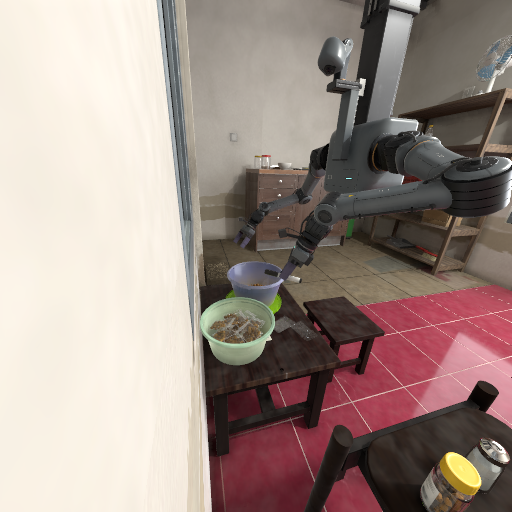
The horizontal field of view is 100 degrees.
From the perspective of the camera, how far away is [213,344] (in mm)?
635

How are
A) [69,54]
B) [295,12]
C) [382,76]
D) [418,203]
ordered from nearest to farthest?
[69,54] < [418,203] < [382,76] < [295,12]

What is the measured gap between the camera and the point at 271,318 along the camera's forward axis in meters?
0.71

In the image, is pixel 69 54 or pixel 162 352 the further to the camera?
pixel 162 352

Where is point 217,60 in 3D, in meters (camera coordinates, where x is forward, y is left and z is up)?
(2.217, 0.398, 2.020)

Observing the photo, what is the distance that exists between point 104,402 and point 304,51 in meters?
3.33

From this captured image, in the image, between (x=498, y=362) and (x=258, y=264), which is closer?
(x=258, y=264)

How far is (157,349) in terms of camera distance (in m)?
0.10

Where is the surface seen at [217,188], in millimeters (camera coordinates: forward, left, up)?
(2688, 482, 845)

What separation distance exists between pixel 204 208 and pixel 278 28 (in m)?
2.05

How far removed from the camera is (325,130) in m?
2.77

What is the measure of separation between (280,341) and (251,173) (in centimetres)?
208.6

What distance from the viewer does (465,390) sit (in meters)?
0.99

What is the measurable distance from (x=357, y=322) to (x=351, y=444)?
0.68 m

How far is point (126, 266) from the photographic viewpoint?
65mm

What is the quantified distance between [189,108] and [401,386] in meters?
1.63

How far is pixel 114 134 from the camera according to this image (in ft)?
0.21

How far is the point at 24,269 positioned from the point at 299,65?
3262 mm

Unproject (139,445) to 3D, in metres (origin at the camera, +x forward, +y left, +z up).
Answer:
(0.064, 0.035, -0.057)

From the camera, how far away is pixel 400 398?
947 millimetres

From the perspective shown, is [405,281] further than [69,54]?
Yes

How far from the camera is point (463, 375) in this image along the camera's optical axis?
1.06 m

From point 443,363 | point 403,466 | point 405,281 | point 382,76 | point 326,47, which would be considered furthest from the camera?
point 405,281
